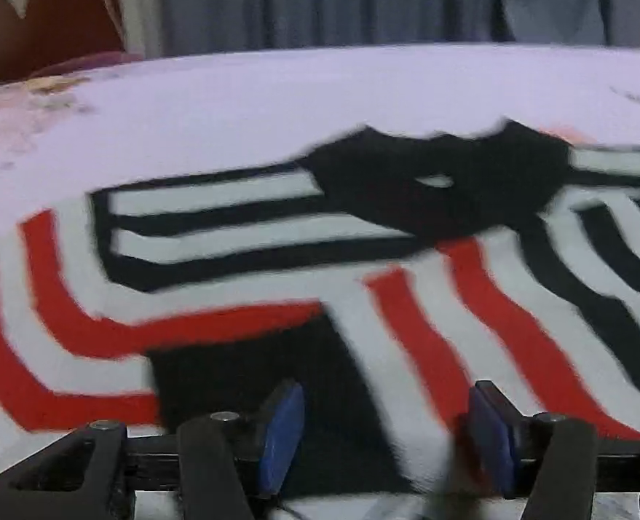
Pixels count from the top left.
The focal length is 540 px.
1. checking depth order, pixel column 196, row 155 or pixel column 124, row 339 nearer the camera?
Pixel column 124, row 339.
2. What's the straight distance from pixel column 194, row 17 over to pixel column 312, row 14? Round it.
32 cm.
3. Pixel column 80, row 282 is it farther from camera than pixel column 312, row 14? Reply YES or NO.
NO.
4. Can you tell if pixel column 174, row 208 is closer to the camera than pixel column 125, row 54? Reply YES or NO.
YES.
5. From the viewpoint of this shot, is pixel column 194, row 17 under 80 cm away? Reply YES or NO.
NO.
